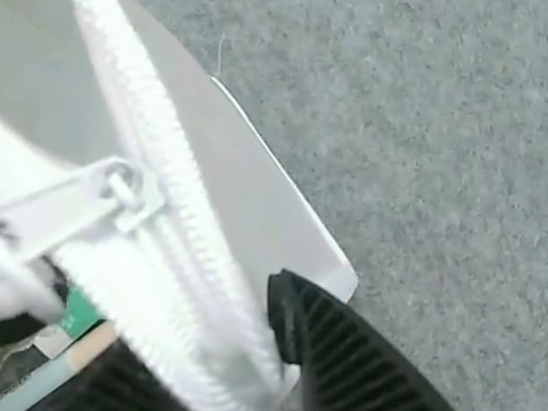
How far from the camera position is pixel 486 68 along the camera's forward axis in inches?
14.17

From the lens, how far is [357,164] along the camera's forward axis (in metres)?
0.325

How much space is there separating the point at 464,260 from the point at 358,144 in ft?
0.292

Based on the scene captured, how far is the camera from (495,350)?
33.3cm

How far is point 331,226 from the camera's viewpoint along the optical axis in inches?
12.40

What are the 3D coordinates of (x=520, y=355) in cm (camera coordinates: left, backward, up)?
(-14.0, -33.8, -8.5)

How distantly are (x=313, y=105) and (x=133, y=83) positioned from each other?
226 mm

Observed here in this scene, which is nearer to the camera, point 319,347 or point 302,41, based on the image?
point 319,347

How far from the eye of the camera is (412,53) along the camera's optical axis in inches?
13.62

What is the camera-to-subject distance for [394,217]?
327 mm

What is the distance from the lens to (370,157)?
0.328 meters

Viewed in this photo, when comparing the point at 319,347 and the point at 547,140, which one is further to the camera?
the point at 547,140

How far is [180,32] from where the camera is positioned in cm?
30.6

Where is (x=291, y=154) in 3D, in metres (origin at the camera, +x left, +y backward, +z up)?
(-0.009, -0.314, 0.026)

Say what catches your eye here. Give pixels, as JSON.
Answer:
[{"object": "pouch", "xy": [236, 210]}]

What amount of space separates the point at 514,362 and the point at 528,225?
0.262 feet

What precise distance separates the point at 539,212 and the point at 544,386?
101mm

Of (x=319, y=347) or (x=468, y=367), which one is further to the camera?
(x=468, y=367)
